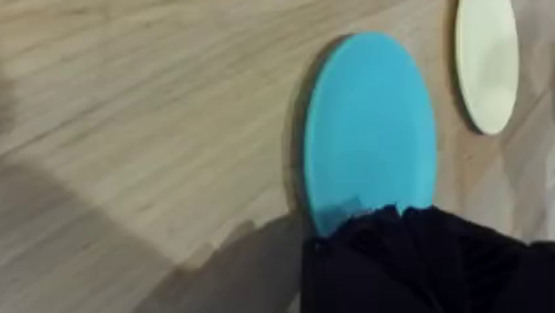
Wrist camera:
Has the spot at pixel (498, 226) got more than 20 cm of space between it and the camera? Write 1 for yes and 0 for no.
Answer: 1
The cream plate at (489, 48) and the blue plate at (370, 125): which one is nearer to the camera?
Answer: Going with the blue plate.
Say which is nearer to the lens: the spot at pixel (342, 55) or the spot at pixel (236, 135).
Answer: Pretty sure it's the spot at pixel (236, 135).
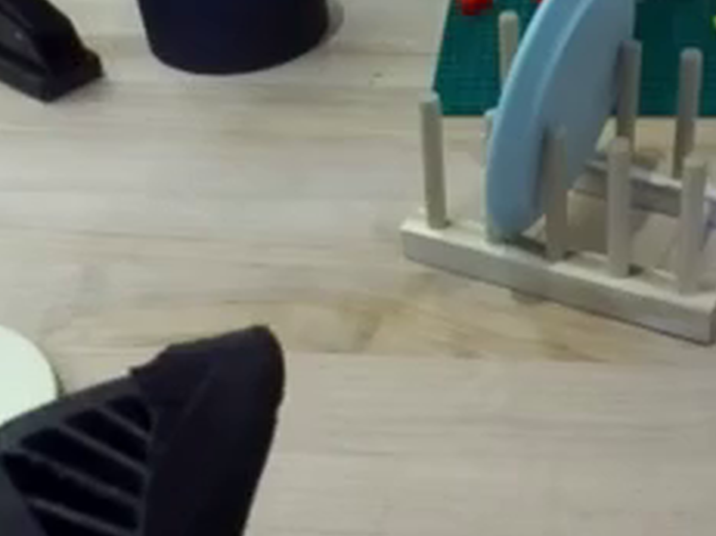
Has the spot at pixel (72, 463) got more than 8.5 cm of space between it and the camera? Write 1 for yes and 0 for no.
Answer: 1
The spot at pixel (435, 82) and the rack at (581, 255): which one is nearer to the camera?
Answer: Going with the rack at (581, 255).
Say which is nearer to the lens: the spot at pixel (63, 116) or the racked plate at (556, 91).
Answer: Pretty sure it's the racked plate at (556, 91).
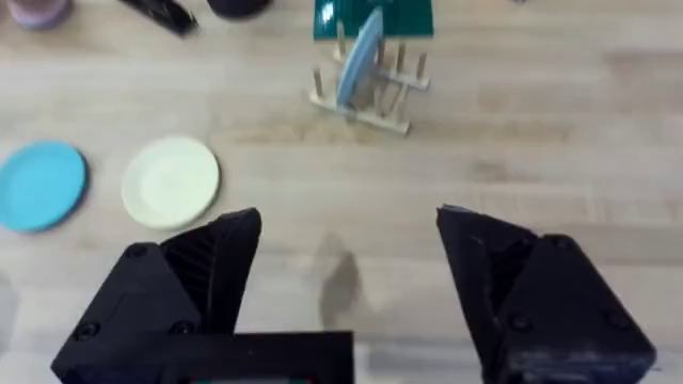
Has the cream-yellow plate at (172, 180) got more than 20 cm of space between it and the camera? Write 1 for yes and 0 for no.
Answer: 1
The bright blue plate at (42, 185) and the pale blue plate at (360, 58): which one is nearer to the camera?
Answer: Going with the pale blue plate.
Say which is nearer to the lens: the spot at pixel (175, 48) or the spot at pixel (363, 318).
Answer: Pretty sure it's the spot at pixel (363, 318).
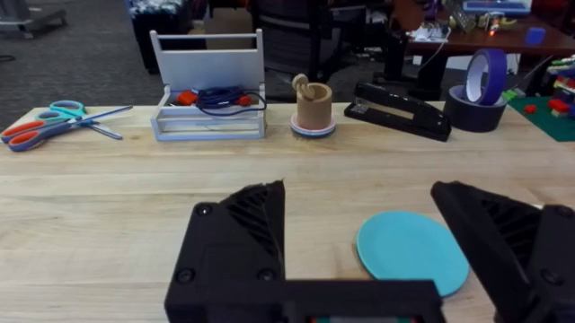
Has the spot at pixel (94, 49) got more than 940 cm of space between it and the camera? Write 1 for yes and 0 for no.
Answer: 0
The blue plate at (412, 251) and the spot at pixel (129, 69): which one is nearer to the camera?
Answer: Going with the blue plate at (412, 251).
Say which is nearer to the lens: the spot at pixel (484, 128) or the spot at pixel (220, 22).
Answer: Pretty sure it's the spot at pixel (484, 128).
